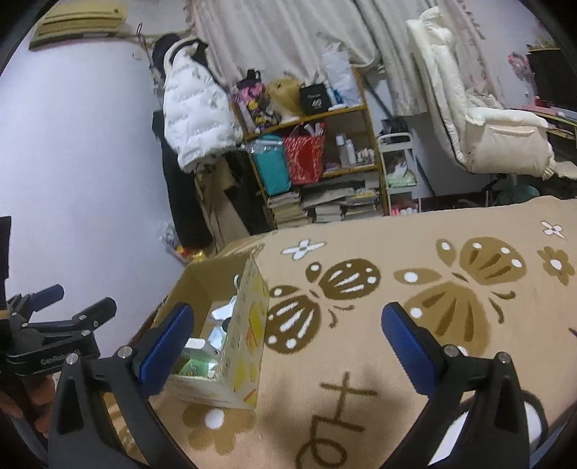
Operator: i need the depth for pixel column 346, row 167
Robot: 114 centimetres.
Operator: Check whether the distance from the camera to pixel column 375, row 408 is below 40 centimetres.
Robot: yes
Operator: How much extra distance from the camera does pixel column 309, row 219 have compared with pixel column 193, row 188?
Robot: I'd say 20 centimetres.
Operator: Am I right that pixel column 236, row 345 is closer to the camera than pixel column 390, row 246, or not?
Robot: yes
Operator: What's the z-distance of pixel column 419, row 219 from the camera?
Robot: Around 51 centimetres.
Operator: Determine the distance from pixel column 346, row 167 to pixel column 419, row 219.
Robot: Close to 71 centimetres.
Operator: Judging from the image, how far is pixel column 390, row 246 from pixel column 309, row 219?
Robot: Estimated: 86 centimetres.
